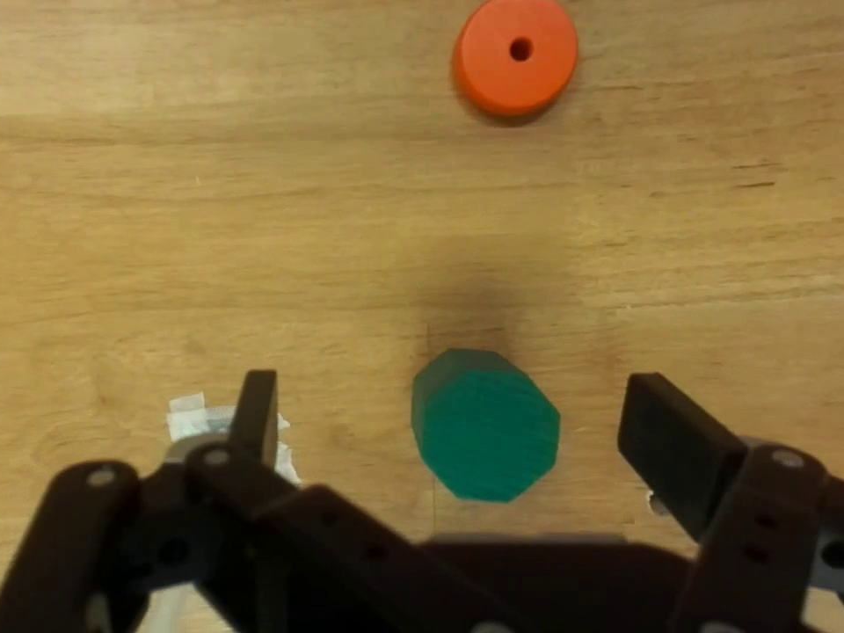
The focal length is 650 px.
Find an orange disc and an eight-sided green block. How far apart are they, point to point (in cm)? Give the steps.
Orange disc: pixel (519, 42), depth ~ 20.1 cm
Eight-sided green block: pixel (483, 414), depth ~ 17.4 cm
Difference across the image ~ 11.3 cm
Depth difference = 20.1 - 17.4 = 2.7 cm
Total distance = sqrt(difference across the image**2 + depth difference**2) = sqrt(11.3**2 + 2.7**2) = 11.6 cm
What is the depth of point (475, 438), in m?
0.175
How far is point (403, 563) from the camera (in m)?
0.082
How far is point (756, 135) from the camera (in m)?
0.209
